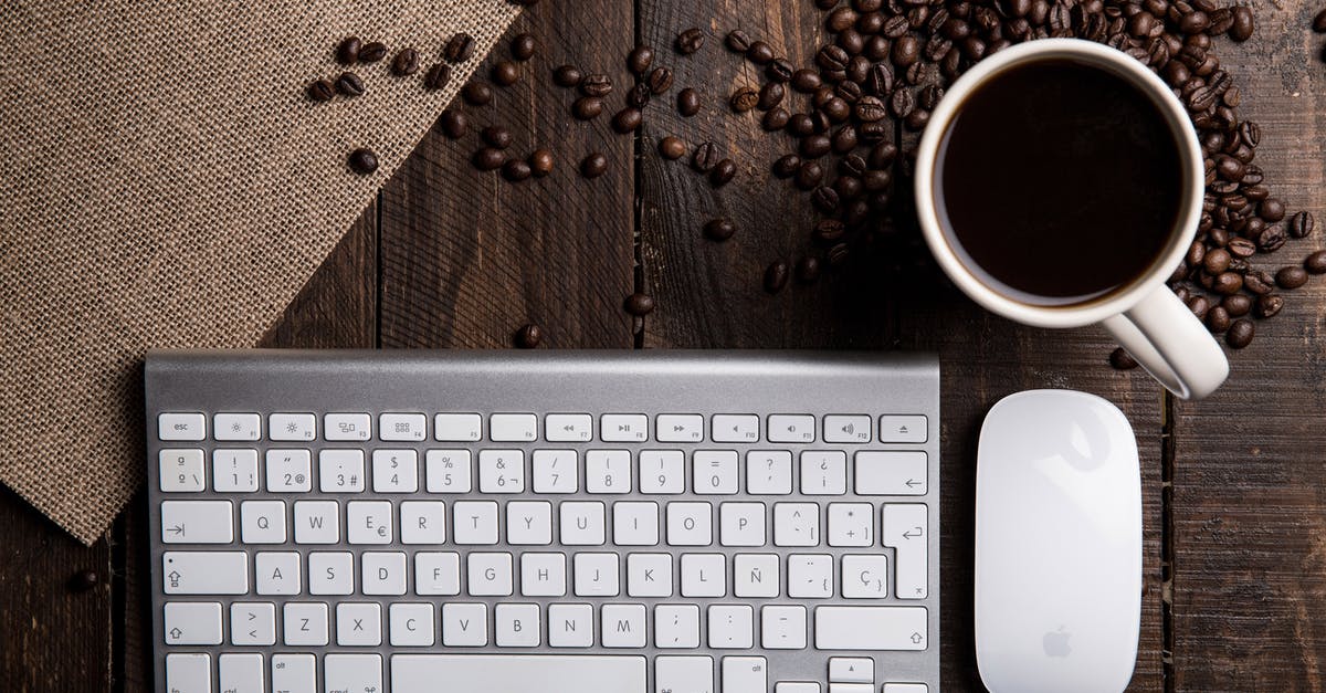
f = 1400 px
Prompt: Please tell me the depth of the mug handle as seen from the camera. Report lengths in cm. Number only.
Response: 43.6

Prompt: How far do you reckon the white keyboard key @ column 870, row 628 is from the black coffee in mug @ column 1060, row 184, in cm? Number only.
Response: 16.6

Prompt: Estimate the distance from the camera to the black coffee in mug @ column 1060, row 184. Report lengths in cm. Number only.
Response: 45.4

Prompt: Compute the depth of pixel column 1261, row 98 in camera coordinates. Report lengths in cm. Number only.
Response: 52.5

